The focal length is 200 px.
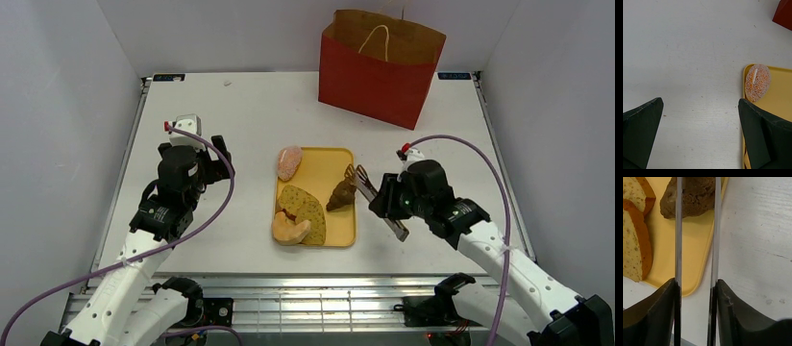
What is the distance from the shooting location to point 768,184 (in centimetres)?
22.4

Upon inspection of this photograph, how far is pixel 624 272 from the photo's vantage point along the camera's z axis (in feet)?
0.95

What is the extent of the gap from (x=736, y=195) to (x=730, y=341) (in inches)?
7.78

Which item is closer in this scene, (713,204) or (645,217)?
(713,204)

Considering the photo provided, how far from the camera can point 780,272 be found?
22.9cm

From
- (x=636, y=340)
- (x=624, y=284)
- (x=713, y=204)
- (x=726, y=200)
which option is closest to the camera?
(x=636, y=340)

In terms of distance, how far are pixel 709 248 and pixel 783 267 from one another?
92mm

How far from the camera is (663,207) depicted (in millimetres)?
237

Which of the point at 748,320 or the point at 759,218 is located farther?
the point at 759,218

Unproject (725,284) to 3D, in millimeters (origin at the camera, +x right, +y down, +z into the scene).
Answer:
(12, 15, 133)

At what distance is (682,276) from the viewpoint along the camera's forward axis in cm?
27.9

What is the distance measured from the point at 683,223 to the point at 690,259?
49 mm

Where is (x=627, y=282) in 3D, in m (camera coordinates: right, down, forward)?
(-0.130, 0.035, 0.323)

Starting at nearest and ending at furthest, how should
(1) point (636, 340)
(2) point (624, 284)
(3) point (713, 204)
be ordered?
(1) point (636, 340)
(3) point (713, 204)
(2) point (624, 284)

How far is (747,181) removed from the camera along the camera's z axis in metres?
0.23

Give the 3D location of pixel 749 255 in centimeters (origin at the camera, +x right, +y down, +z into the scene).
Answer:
(5.0, -0.7, 24.2)

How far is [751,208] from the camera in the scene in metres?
0.23

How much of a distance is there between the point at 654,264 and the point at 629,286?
6.9 centimetres

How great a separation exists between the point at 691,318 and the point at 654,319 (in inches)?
8.04

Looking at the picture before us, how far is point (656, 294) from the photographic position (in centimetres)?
11.0

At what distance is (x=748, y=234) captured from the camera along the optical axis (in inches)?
9.42

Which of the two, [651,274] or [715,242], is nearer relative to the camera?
[715,242]

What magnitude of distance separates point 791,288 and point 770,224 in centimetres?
7.7
